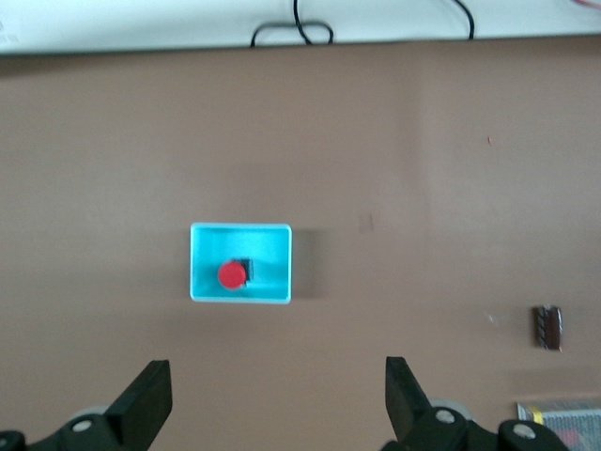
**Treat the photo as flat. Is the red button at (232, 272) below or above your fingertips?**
Above

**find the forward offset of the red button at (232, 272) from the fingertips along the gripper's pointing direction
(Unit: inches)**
About 13.4 inches

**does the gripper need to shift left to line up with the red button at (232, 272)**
Yes

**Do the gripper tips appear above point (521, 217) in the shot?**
No

